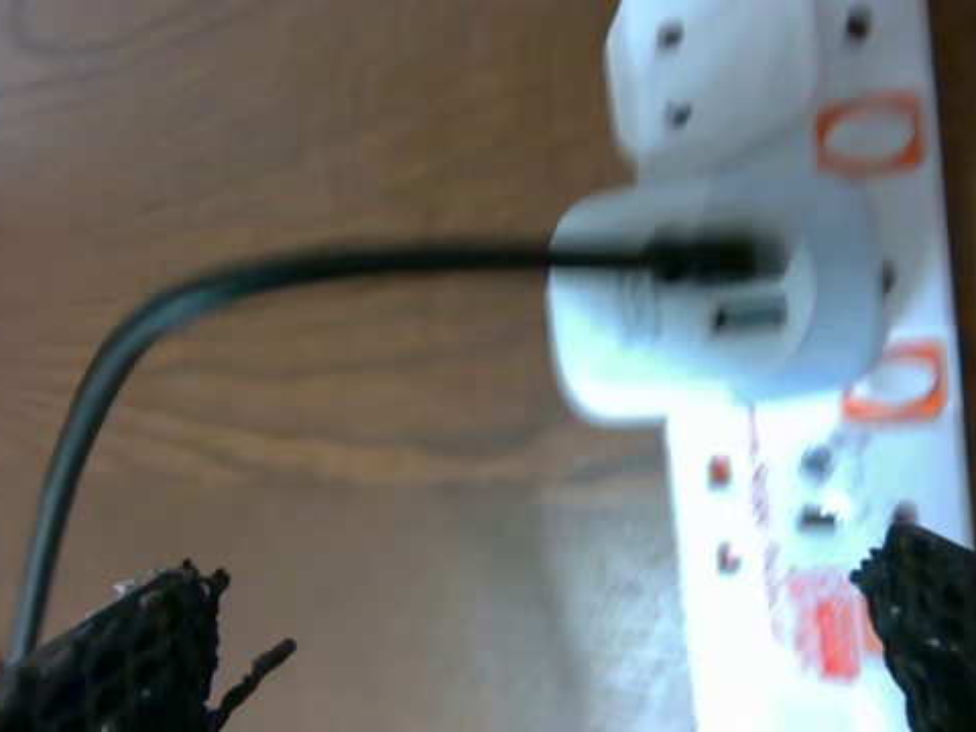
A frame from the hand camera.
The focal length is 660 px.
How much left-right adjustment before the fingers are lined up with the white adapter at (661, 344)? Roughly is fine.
right 0.03 m
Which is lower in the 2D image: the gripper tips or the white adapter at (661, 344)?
the gripper tips
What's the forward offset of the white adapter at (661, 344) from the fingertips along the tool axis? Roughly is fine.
0.05 m
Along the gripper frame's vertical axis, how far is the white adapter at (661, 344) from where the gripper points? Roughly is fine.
up 0.02 m
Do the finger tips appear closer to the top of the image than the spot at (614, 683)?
yes
